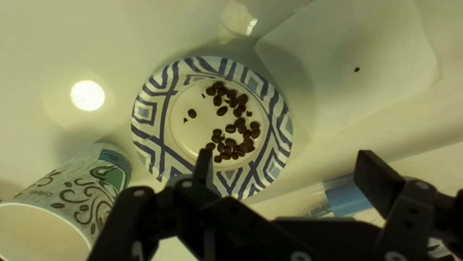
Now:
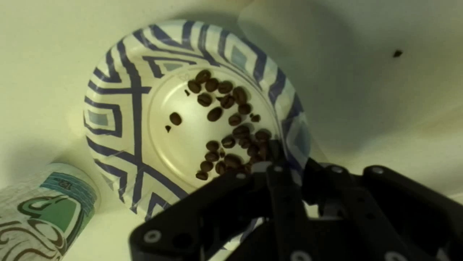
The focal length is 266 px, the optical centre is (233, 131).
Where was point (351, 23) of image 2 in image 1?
[325, 51]
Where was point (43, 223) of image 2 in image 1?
[107, 184]
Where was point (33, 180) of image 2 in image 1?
[92, 154]
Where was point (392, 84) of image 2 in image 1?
[349, 90]
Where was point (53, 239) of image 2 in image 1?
[114, 195]
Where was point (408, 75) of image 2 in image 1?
[360, 85]
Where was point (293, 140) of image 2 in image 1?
[284, 127]
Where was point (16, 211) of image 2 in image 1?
[90, 175]
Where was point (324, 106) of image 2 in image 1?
[305, 104]
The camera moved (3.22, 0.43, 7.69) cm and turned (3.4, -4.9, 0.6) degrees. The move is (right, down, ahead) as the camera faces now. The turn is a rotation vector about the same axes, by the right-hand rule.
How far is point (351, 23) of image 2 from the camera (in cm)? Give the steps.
In image 1: (325, 51)
Lens distortion: small
Corrected for the turn = (325, 51) rotated by (-3.4, 4.9, -0.6) degrees = (349, 64)
Disparity in y = 64 − 23 = 41 px
Pixels from centre = 64 − 131 = -67 px
Depth = (focal length × move down − pixels from centre × move ahead) ÷ disparity = (266 × 0.43 − (-67) × 7.69) ÷ 41 = (114.38 − (-515.23)) ÷ 41 = 629.61 ÷ 41 = 15.4 cm
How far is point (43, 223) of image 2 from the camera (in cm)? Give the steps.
In image 1: (107, 184)
Lens distortion: small
Corrected for the turn = (107, 184) rotated by (-3.4, 4.9, -0.6) degrees = (133, 200)
Disparity in x = 133 − 43 = 90 px
Pixels from centre = 133 − 233 = -100 px
Depth = (focal length × move right − pixels from centre × move ahead) ÷ disparity = (266 × 3.22 − (-100) × 7.69) ÷ 90 = (856.52 − (-769)) ÷ 90 = 1625.52 ÷ 90 = 18.1 cm
